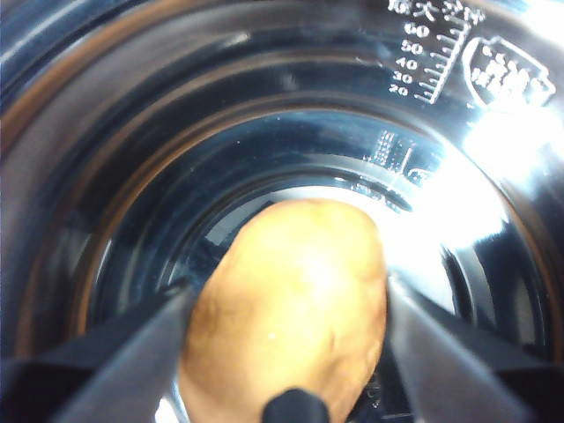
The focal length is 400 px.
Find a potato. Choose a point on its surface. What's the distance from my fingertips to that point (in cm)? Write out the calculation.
Where the fingertips would meet: pixel (288, 286), depth ≈ 13.4 cm
Potato: pixel (288, 315), depth ≈ 10.3 cm
Ahead = object depth - fingertip depth = 10.3 - 13.4 = -3.1 cm
Right of the fingertips ≈ 0.0 cm
Down from the fingertips ≈ 0.1 cm
Straight-line distance = √(ahead² + right² + down²) = √((-3.1)² + 0.0² + 0.1²) = 3.1 cm
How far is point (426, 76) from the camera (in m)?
0.135
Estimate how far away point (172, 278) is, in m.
0.180
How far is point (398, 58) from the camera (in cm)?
13.4
